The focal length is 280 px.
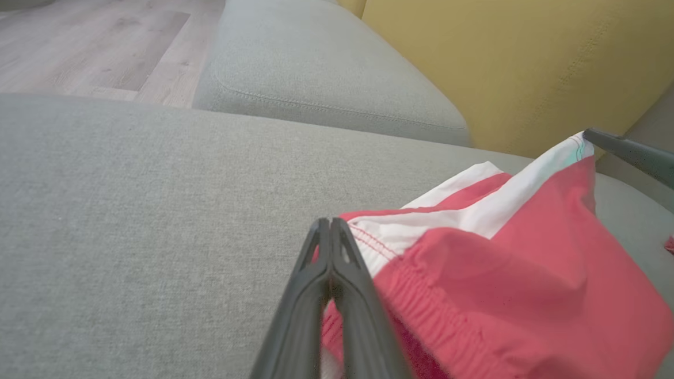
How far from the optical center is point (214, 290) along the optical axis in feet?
0.49

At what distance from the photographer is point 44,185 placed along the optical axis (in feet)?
0.58

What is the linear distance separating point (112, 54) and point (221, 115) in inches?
49.78

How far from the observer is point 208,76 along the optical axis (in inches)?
19.22

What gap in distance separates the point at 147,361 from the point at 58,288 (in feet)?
0.21

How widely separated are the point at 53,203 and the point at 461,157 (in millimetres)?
408

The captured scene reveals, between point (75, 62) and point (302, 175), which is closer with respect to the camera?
point (302, 175)

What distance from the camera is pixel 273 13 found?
78.4 centimetres

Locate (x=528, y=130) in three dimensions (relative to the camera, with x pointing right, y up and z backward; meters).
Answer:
(0.389, 0.120, -0.579)

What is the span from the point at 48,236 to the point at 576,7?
765mm

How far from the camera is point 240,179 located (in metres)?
0.23

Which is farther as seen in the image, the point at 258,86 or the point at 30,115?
the point at 258,86

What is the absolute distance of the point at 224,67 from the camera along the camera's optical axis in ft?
1.60

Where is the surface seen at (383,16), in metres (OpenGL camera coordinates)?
(0.184, 0.692, -1.152)

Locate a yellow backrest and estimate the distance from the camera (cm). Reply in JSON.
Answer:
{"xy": [524, 58], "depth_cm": 57.0}

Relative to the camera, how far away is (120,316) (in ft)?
0.42

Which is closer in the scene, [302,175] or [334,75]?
[302,175]

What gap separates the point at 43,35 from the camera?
1.11 meters
